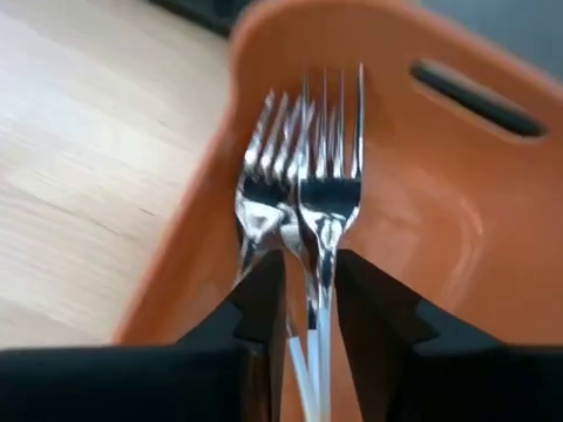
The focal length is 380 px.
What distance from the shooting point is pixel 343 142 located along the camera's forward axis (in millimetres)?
136

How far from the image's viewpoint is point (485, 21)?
0.182 m

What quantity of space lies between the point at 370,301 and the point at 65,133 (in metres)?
0.152

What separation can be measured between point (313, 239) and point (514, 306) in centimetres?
9.3

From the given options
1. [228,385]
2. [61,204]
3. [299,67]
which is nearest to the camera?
[228,385]

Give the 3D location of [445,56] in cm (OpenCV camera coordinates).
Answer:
(4.9, -4.6, 11.5)

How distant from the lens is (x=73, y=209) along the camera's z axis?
0.164 metres

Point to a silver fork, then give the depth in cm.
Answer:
[324, 211], 13.7 cm

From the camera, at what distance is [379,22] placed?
109mm

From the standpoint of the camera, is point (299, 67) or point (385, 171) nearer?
point (299, 67)

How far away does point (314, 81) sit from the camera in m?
0.130

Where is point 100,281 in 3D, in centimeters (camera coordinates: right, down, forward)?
(-8.1, 3.2, 16.5)

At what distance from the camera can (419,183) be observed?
0.577 feet

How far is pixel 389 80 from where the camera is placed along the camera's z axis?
0.131 m

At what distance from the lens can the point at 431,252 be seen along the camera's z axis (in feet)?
0.584

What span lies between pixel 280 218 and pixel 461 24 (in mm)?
131

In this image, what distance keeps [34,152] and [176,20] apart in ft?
0.282

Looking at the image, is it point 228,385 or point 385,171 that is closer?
point 228,385
